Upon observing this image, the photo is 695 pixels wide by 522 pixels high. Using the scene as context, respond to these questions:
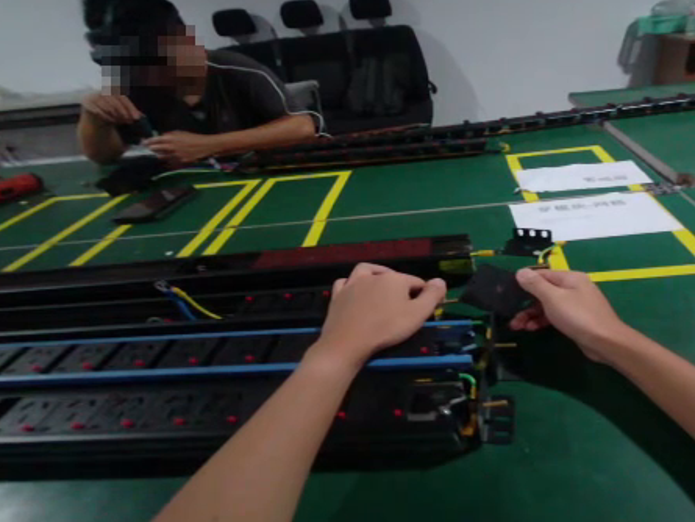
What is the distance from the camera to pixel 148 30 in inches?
47.57

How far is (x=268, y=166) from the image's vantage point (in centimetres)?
109.5

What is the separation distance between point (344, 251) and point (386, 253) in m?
0.05

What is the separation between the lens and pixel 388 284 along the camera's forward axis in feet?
1.48

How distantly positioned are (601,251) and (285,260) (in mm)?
382

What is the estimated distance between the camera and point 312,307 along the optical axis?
536 mm

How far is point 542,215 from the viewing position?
669 mm

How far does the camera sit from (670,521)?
0.920ft

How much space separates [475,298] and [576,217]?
0.931 ft

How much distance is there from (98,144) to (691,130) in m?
1.37

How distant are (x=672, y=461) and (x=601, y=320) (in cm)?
13.5

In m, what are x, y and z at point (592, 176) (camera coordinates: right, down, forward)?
(0.413, -0.191, 0.751)

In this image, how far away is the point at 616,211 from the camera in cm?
63.3

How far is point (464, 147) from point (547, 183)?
256mm

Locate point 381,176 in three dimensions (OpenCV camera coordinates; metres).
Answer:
(0.070, -0.217, 0.939)

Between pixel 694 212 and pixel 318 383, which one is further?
pixel 694 212

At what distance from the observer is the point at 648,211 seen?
0.61 m

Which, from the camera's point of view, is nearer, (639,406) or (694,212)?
(639,406)

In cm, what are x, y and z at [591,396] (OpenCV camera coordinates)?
(20.3, 15.0, 38.1)

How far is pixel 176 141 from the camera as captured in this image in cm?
118.5
